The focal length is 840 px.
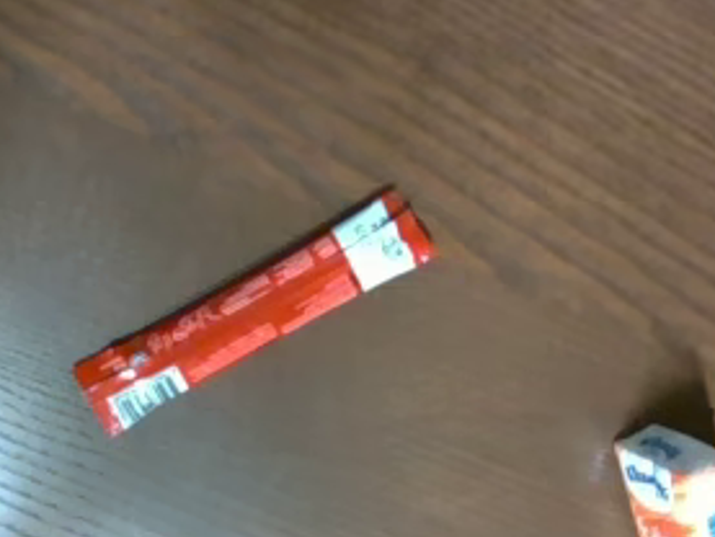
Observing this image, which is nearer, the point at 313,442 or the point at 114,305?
the point at 114,305

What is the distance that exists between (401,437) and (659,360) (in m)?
0.126

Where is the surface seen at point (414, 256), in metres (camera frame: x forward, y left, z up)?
(0.366, -0.022, 0.004)

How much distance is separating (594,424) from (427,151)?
5.91 inches

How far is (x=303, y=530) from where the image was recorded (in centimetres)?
37.4

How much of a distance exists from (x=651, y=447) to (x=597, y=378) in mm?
38

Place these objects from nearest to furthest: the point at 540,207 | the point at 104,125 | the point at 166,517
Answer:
1. the point at 104,125
2. the point at 166,517
3. the point at 540,207

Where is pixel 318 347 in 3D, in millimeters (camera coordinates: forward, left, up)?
(367, 18, -35)

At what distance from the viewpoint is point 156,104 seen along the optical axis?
1.109 feet

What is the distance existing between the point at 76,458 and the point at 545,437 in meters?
0.214

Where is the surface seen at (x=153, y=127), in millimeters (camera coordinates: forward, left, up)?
(339, 84, 57)

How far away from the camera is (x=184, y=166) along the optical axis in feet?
1.128

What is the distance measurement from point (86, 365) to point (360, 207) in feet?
0.438

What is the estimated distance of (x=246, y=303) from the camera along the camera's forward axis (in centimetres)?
34.7

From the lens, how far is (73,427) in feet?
1.122

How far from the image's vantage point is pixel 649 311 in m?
0.406

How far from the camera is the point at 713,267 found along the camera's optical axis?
41.1 centimetres

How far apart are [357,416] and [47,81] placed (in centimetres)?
19.3

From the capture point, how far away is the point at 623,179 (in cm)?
39.5

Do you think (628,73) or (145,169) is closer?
(145,169)

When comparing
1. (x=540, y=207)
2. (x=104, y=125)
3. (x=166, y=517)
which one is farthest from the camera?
(x=540, y=207)

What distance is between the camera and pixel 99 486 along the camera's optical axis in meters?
0.347
